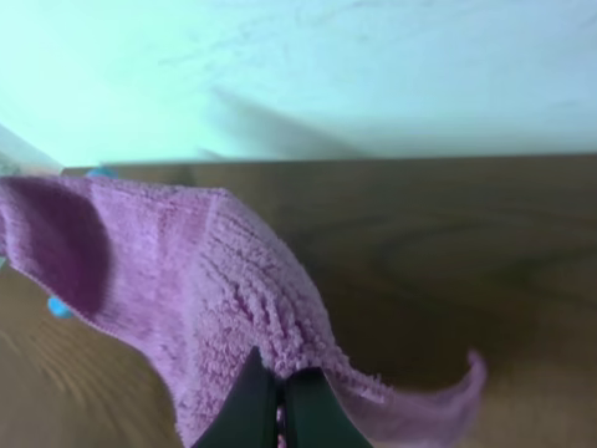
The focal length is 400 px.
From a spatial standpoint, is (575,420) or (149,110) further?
(149,110)

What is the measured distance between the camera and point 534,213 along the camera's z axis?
312 mm

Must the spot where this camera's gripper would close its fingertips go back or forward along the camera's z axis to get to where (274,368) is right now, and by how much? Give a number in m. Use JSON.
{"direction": "back", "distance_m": 0.018}

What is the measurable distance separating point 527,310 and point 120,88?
558 mm

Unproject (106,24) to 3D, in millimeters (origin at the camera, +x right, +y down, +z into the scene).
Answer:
(-223, -232, 451)

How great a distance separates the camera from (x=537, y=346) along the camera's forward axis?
268mm

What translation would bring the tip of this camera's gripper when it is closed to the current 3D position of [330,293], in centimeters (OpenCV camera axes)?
(3.4, 2.8, 27.3)

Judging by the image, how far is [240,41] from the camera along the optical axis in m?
0.393

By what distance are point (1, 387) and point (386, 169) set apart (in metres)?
0.638

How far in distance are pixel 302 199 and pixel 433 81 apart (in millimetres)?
177

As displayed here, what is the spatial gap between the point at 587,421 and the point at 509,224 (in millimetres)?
136

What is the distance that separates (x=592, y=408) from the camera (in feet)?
0.788

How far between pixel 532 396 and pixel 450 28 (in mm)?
252

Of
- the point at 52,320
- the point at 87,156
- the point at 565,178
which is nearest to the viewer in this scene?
the point at 565,178

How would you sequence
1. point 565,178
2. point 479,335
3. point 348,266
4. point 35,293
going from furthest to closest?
point 35,293
point 348,266
point 565,178
point 479,335

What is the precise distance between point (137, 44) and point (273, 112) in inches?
7.10

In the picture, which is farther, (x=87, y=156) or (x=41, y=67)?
(x=87, y=156)

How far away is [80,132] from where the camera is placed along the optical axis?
0.775 meters

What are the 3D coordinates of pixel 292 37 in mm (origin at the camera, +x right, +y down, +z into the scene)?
(-5, -167, 361)

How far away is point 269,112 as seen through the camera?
0.465 metres

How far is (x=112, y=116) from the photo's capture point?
648 mm

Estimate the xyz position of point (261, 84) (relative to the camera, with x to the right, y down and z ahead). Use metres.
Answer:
(-0.040, -0.150, 0.431)

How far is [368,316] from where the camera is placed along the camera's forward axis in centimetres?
33.8

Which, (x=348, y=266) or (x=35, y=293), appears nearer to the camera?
(x=348, y=266)

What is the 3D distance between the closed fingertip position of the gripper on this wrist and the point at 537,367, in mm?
237

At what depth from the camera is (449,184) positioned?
0.361 meters

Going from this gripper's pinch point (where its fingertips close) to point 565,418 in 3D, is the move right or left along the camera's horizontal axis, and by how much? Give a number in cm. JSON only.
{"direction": "right", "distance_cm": 16.1}
